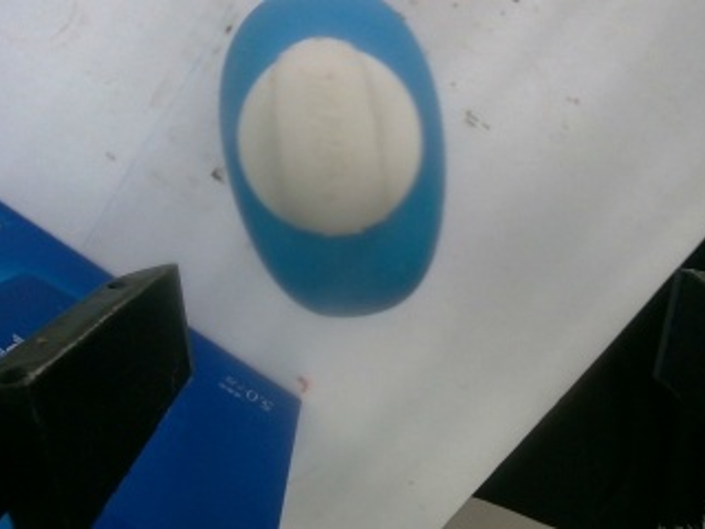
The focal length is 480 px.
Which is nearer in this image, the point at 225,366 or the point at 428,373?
the point at 225,366

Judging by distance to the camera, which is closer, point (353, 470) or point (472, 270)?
point (472, 270)

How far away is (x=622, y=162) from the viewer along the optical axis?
27.1cm

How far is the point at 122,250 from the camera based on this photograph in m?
0.280

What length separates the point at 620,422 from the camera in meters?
0.315

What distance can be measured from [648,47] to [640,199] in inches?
3.32

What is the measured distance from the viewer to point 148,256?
0.281 m

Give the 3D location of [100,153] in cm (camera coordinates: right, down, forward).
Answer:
(-13.7, -6.1, 26.6)

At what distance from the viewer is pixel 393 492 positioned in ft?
1.062

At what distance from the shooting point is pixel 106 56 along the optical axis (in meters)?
0.255

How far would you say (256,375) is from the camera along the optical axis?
0.960 ft

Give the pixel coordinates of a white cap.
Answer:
(331, 135)

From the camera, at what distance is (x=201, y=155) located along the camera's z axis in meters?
0.267

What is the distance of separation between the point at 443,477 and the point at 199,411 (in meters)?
0.178

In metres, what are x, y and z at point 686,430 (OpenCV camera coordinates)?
(0.231, 0.115, 0.317)

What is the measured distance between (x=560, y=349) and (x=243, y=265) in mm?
205

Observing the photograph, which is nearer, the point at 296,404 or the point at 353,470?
the point at 296,404

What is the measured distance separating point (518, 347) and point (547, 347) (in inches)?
0.74
